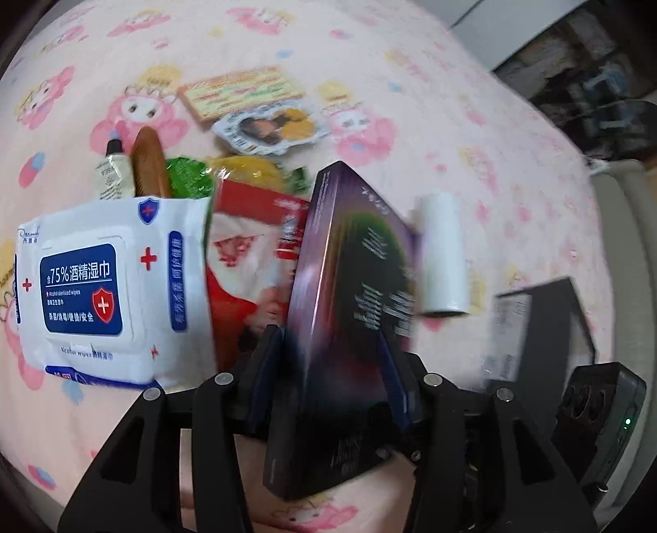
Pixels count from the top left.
**Question:** Which is the closer of the two, the point at [362, 138] or the point at [265, 239]?
**Answer:** The point at [265, 239]

**Question:** Is it more than 5.4 in from the camera to the point at [224, 409]? Yes or no?
**Answer:** No

**Question:** Camera-wise, the point at [398, 80] or the point at [128, 337], which is closer?
**Answer:** The point at [128, 337]

**Question:** depth of the point at [384, 191]
Report lengths in inches.
**Answer:** 7.9 in

**Question:** Roughly how far is the point at [328, 315] from the point at [384, 191] in the actual scene? Report lengths in inches.
**Answer:** 5.2 in

**Question:** How far back from the lens is the point at [328, 315]? Report lengths in inches.
**Answer:** 4.3 in

**Question:** What's the 3D distance the point at [362, 138] to the point at [224, 409]? Report lengths in inches.
**Answer:** 8.8 in

